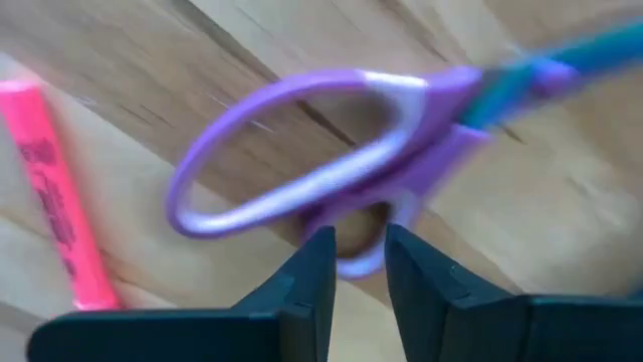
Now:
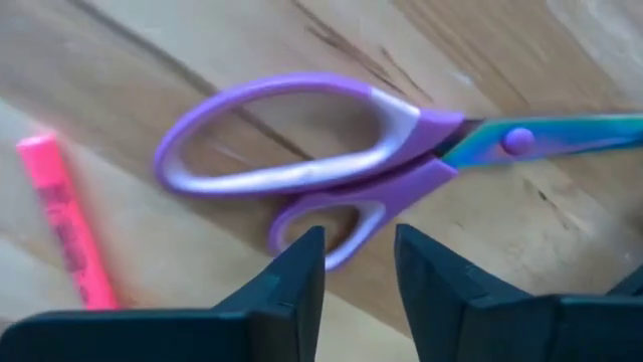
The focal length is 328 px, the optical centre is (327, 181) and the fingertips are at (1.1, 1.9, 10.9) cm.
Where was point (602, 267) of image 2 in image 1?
[621, 262]
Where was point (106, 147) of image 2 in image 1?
[101, 100]
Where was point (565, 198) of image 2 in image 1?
[599, 189]
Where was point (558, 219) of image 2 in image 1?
[588, 210]
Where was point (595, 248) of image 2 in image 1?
[620, 243]
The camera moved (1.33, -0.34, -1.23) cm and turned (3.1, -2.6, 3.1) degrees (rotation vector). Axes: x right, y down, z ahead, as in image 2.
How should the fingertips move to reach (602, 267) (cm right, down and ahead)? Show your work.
In image 1: (621, 262)
Lens distortion: small
Corrected for the turn = (621, 262) rotated by (-3.1, 2.6, -3.1) degrees = (658, 268)
Parallax in x = 658 - 602 = 56 px
Pixels from centre = 658 - 327 = 331 px
Depth = (focal length · move right - pixels from centre · move ahead) / parallax = (328 · 1.33 - 331 · (-1.23)) / 56 = (436.24 - (-407.13)) / 56 = 843.37 / 56 = 15.1 cm
Right of the camera ≈ 12.9 cm
Down from the camera ≈ 4.1 cm
From the fingertips = (right, down, depth) - fingertips = (12.9, 4.1, 15.1) - (1.1, 1.9, 10.9) = (11.8, 2.2, 4.2) cm
Is that point where the fingertips would close? no
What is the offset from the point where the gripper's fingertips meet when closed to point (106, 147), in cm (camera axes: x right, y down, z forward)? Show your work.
In image 1: (101, 100)
Lens distortion: small
Corrected for the turn = (101, 100) rotated by (-3.1, 2.6, -3.1) degrees = (121, 132)
Parallax in x = 121 - 106 = 15 px
Pixels from centre = 121 - 327 = -206 px
Depth = (focal length · move right - pixels from centre · move ahead) / parallax = (328 · 1.33 - (-206) · (-1.23)) / 15 = (436.24 - 253.38) / 15 = 182.86 / 15 = 12.2 cm
Right of the camera = (x - centre x) · depth / focal length = (106 - 327) · 12.2 / 328 = -8.2 cm
Down from the camera = (y - centre y) · depth / focal length = (147 - 181) · 12.2 / 328 = -1.3 cm
From the fingertips = (right, down, depth) - fingertips = (-8.2, -1.3, 12.2) - (1.1, 1.9, 10.9) = (-9.3, -3.2, 1.3) cm
Is that point where the fingertips would close? no
